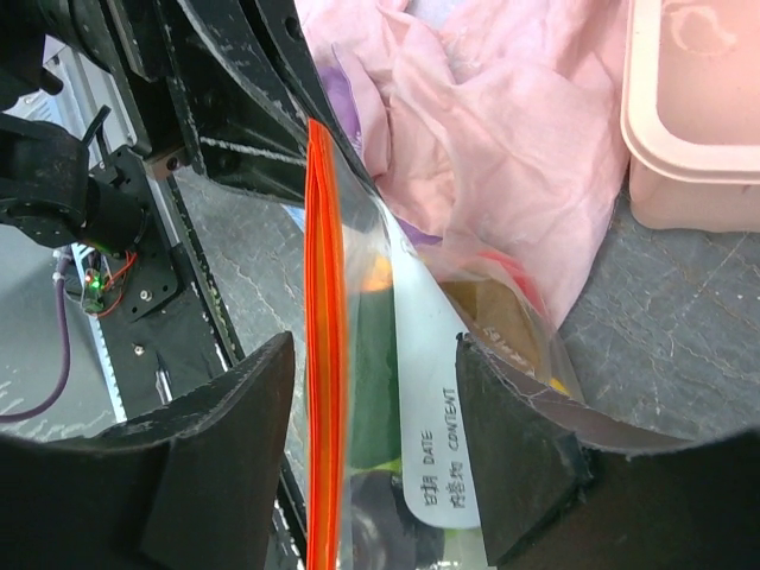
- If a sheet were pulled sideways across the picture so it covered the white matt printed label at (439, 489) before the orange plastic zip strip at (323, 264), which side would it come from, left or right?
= right
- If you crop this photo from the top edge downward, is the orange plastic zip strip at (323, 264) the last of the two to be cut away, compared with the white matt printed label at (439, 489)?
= no
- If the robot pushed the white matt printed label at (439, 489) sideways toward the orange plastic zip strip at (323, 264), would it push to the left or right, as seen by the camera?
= left
